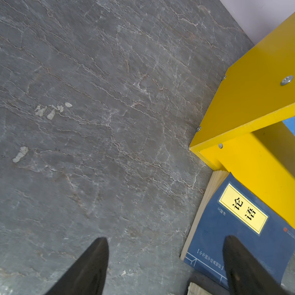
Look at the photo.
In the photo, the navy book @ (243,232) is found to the right of the gripper.
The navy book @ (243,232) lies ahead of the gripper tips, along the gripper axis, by 12cm.
